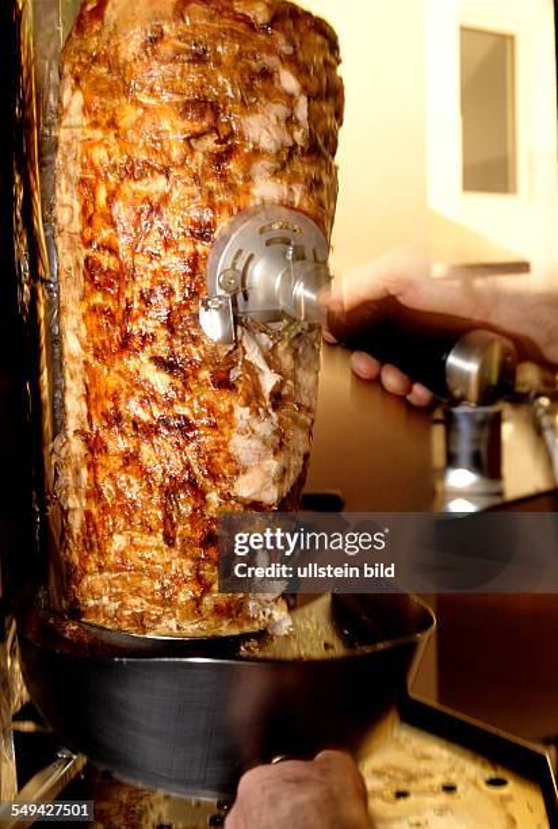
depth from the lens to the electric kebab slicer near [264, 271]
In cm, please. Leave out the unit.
101.2

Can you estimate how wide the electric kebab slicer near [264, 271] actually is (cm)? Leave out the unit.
10.4

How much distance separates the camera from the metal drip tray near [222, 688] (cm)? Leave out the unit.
102.7

